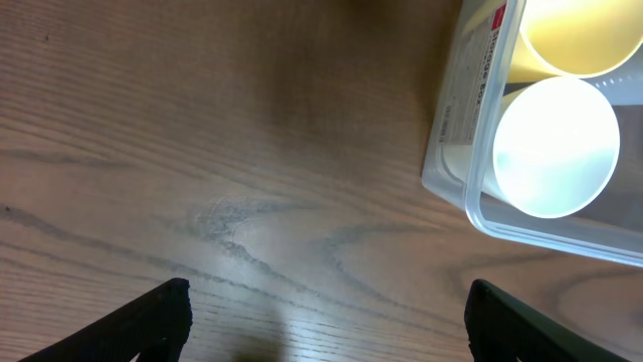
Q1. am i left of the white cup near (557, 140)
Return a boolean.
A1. True

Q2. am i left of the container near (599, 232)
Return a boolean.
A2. True

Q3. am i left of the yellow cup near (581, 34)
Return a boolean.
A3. True

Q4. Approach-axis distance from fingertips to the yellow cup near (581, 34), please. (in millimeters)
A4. 143 millimeters.

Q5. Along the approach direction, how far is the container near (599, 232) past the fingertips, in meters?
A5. 0.171 meters.

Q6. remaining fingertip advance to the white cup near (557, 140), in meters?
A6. 0.108 meters.

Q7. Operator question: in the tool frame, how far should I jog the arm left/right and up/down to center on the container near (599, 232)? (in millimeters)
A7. 246 millimeters right and 94 millimeters down.

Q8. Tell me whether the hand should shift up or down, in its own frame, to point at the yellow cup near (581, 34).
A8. Up.

